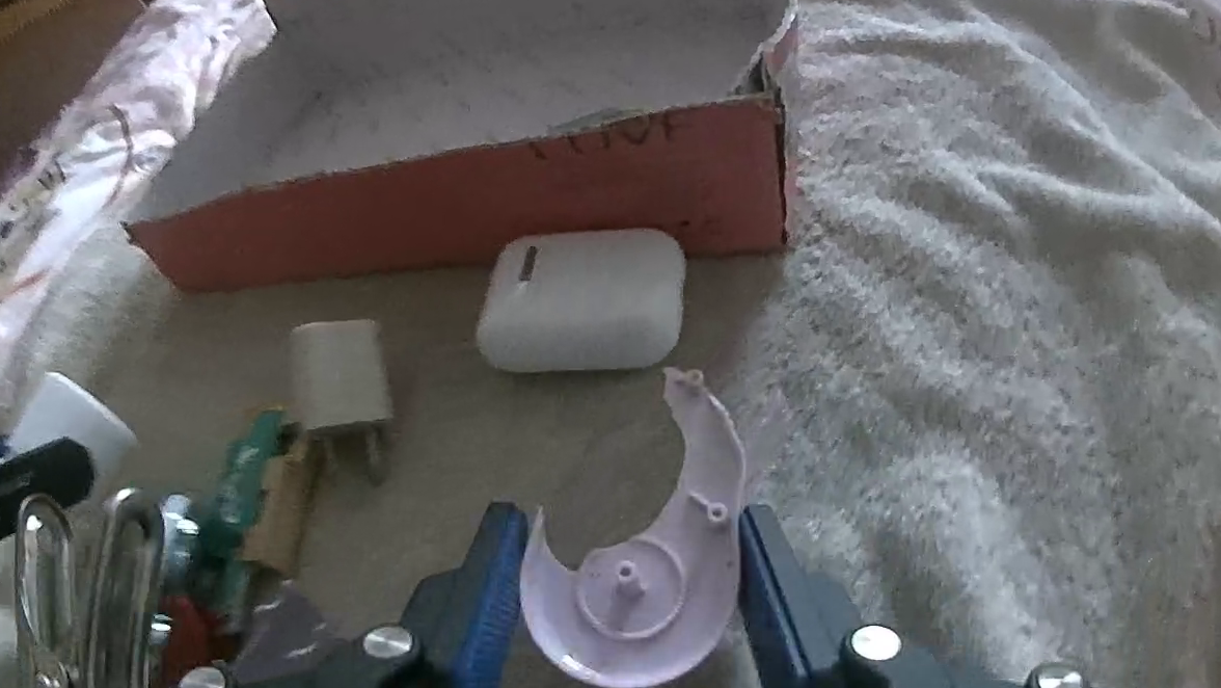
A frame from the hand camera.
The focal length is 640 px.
(1) Packing a shelf left to right in the order shown in the photo, does the pale lilac plastic crescent located at <651, 584> go in after or before the plug adapter located at <342, 381>?
Solution: After.
(2) Starting a slow downward pan at the top of the picture, which would a viewer see before the other: the plug adapter located at <342, 381> or the pale lilac plastic crescent located at <651, 584>?
Solution: The plug adapter.
(3) Would the test x < width / 2 evaluate to true for the plug adapter located at <342, 381>?
Solution: Yes.
(4) Suppose the image is a map with north at the top. Is the pale lilac plastic crescent located at <651, 584> north of the plug adapter located at <342, 381>?
Solution: No.
